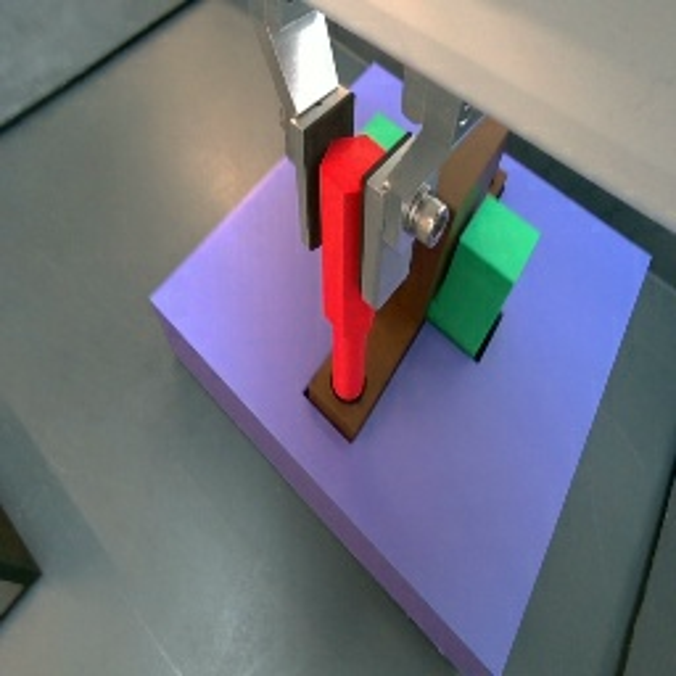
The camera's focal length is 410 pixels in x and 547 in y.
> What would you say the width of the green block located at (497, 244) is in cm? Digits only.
3.0
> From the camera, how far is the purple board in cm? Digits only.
20.7
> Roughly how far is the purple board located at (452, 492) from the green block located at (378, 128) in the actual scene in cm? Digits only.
14.8
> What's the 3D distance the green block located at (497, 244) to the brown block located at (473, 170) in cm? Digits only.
3.4
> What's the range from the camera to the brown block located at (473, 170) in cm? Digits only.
18.0
